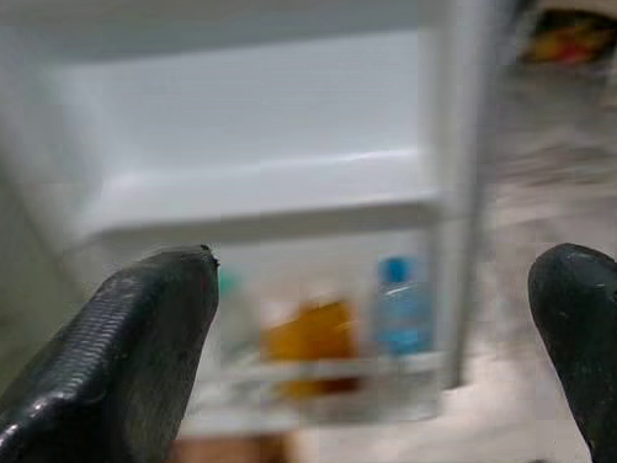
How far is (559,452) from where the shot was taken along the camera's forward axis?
83.9 cm

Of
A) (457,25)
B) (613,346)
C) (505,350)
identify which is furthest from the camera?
(505,350)

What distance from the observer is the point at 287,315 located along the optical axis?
532mm

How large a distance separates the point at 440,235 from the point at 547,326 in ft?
1.203

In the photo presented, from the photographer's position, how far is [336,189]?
43.7cm

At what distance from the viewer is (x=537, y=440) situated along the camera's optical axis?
85.7 centimetres

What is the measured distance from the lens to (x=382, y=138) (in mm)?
441

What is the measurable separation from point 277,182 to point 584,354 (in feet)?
1.264

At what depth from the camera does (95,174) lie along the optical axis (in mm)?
449

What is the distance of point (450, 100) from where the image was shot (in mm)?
384

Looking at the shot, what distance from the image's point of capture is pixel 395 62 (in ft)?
1.309

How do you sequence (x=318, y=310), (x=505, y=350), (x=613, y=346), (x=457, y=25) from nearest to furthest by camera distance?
(x=613, y=346) → (x=457, y=25) → (x=318, y=310) → (x=505, y=350)

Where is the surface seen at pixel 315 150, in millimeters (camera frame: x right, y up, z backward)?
(7, 72, -452)

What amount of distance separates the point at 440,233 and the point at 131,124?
29.0cm

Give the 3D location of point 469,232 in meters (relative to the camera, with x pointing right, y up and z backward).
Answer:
(0.145, -0.001, -0.442)

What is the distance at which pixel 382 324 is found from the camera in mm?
520

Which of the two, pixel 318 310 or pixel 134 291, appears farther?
pixel 318 310

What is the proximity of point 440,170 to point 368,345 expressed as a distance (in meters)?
0.221

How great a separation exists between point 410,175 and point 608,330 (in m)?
0.376

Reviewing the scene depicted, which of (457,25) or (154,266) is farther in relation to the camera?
(457,25)

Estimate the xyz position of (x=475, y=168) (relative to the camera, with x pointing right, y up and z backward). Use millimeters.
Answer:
(136, 52, -402)

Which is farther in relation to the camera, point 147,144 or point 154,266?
point 147,144

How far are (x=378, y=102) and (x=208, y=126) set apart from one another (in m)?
0.149
